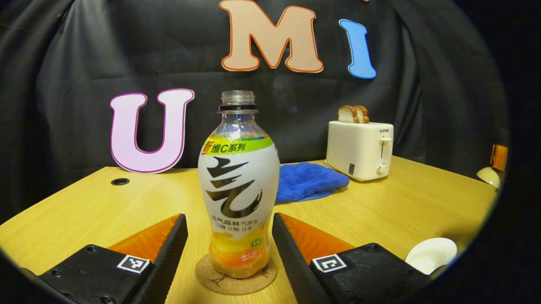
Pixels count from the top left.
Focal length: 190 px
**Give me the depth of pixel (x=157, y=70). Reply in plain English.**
Relative to the camera, pixel (x=157, y=70) sits at a depth of 431mm.

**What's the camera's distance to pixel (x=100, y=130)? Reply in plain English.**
From the viewpoint of this photo, pixel (x=100, y=130) is 402mm away.

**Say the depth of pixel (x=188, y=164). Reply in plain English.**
The depth of pixel (x=188, y=164) is 539mm.

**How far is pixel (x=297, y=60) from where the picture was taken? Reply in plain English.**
Pixel (x=297, y=60) is at a depth of 561mm.

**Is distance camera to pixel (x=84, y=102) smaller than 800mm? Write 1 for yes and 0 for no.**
1

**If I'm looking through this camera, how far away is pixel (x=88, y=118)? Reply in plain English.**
The depth of pixel (x=88, y=118) is 374mm.

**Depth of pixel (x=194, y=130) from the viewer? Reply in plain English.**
The depth of pixel (x=194, y=130) is 517mm.

